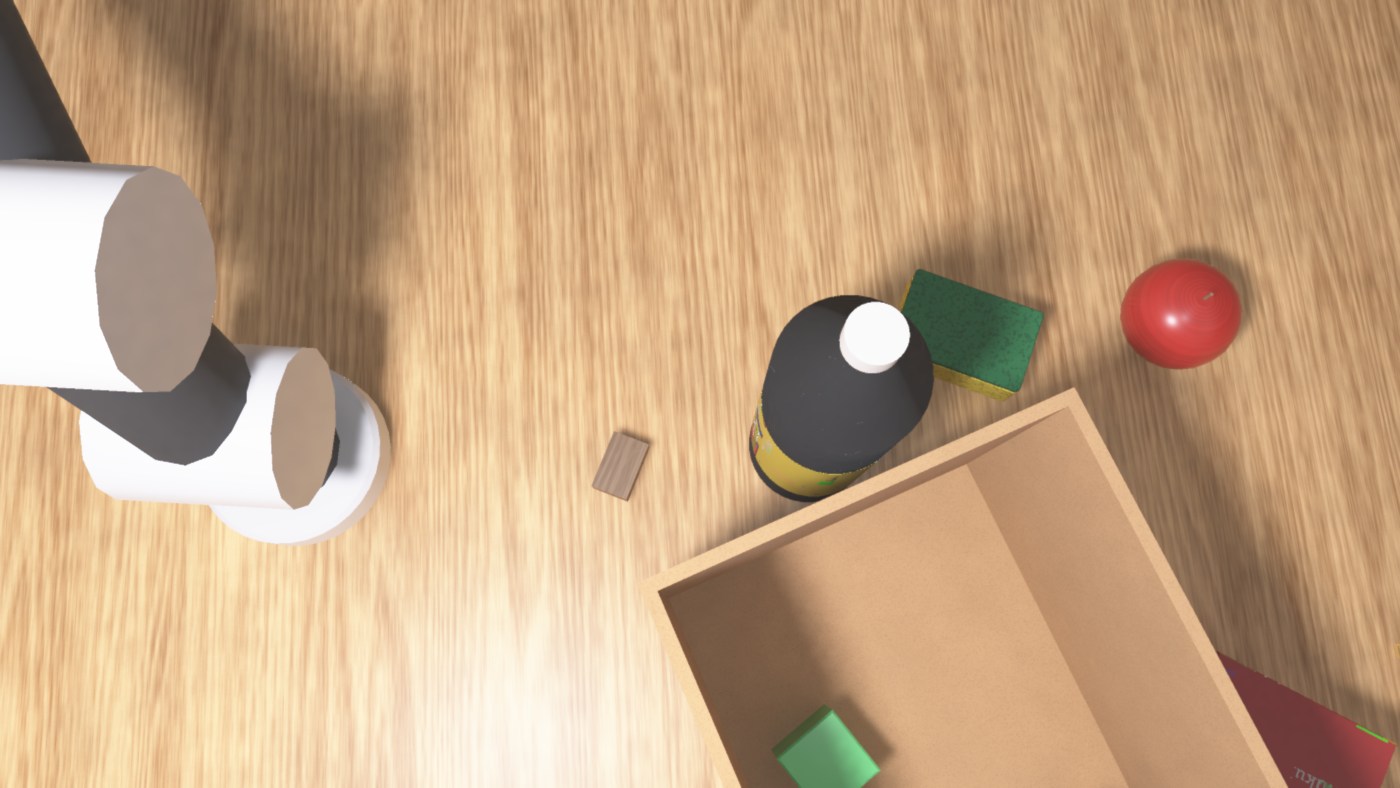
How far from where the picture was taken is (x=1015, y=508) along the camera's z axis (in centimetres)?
70.6

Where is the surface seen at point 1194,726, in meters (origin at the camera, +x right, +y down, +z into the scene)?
(0.277, 0.186, 0.573)

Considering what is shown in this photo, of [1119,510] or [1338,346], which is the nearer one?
[1119,510]

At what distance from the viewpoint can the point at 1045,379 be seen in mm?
787

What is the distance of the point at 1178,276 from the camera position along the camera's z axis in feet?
2.399

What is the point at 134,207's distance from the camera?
0.435 m

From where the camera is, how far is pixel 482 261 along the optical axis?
31.74 inches

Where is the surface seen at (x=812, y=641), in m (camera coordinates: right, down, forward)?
(0.082, 0.179, 0.742)

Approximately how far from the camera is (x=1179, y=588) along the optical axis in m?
0.537

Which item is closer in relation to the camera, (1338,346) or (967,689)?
(967,689)

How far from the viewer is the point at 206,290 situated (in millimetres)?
500

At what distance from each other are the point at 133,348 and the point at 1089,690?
62.7 cm

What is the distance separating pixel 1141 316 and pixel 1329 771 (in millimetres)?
321

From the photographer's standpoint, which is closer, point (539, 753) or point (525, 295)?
point (539, 753)

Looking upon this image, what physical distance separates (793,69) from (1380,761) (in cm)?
64.5

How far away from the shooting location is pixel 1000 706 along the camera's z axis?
0.733 metres

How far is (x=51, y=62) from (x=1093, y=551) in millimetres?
882
